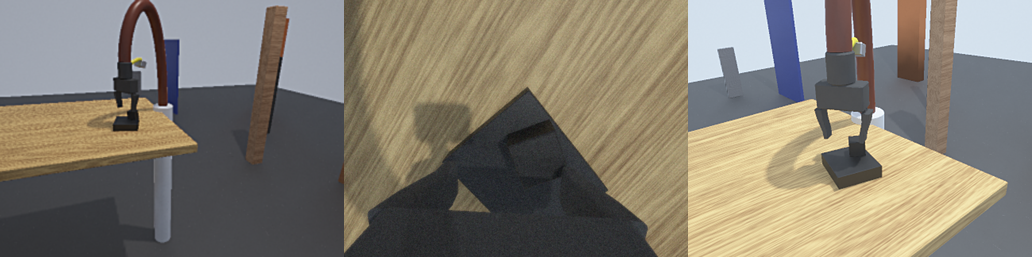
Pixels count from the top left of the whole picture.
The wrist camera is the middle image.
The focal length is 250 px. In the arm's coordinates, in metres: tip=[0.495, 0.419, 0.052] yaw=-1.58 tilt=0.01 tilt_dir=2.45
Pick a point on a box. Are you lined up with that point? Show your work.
Box: pixel (498, 170)
Where the gripper would land: (510, 159)
Gap right in the image ≈ -0.009 m
Gap up in the image ≈ -0.009 m
Image right, in the arm's axes = (cos(yaw), sin(yaw)) = (cos(-1.58), sin(-1.58)) = (-0.009, -1.000)
Image up, in the arm's axes = (-sin(yaw), cos(yaw)) = (1.000, -0.009)
Move = gap right × image right + gap up × image up = -0.009 × (-0.009, -1.000) + (-0.009) × (1.000, -0.009) = (-0.009, 0.009) m
Goal = tip + move = (0.495, 0.419) + (-0.009, 0.009) = (0.486, 0.428) m
Distance to move = √((-0.009)² + 0.009²) = 0.013 m
Lined up (within 0.02 m)? 0.013 < 0.02, so yes
